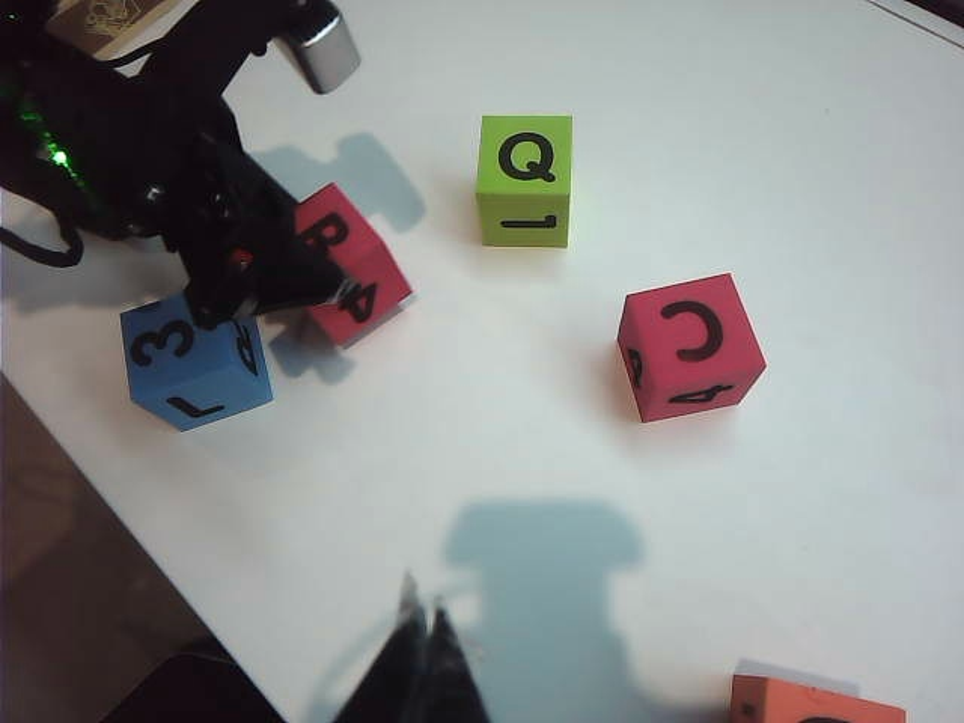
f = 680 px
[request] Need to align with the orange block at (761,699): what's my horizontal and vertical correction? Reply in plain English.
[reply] About 4.3in right and 6.5in down.
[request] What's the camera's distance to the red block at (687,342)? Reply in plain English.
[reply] Roughly 12.4in.
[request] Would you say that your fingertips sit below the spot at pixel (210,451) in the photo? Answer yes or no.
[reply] Yes.
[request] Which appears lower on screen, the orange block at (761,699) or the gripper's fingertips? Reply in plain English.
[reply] In the picture, the orange block at (761,699) appears lower than the gripper's fingertips.
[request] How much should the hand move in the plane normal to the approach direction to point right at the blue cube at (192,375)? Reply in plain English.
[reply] The gripper should go 5.4in left and 3.7in down.
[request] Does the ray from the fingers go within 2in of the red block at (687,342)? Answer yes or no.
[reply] no
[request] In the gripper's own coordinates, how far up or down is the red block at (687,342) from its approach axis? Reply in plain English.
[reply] Go 3.0in down.
